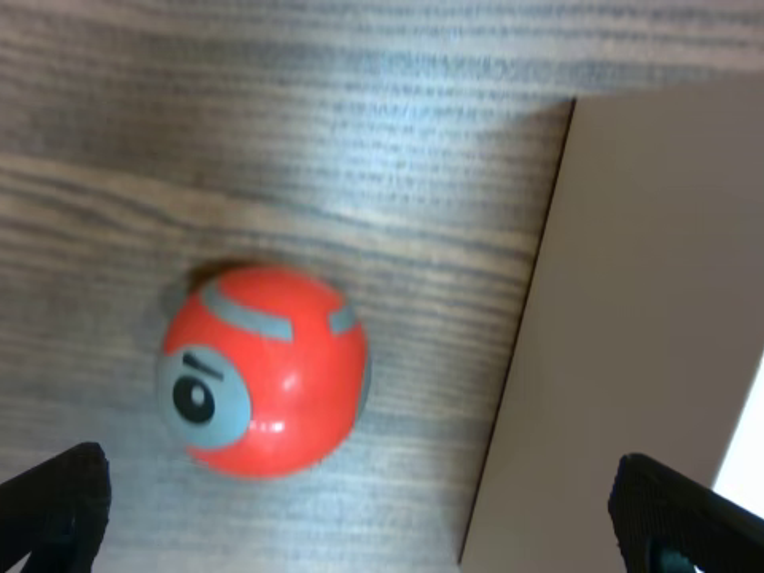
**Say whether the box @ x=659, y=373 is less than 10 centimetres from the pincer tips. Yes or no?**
yes

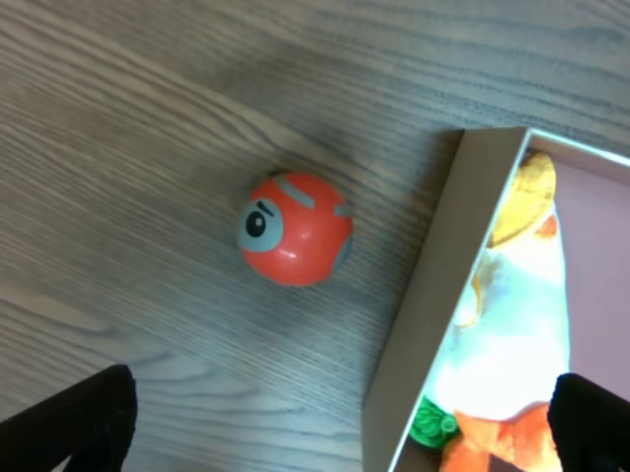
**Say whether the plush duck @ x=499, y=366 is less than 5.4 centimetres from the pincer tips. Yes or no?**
no

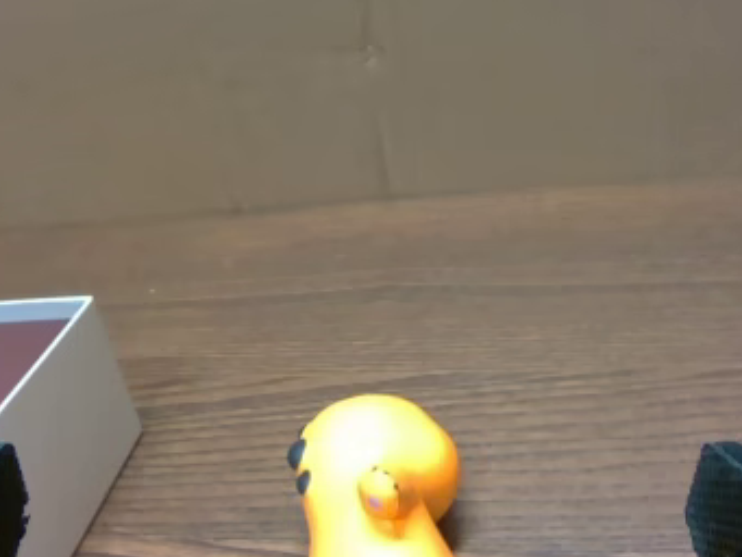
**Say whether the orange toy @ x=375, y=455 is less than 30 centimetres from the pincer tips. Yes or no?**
yes

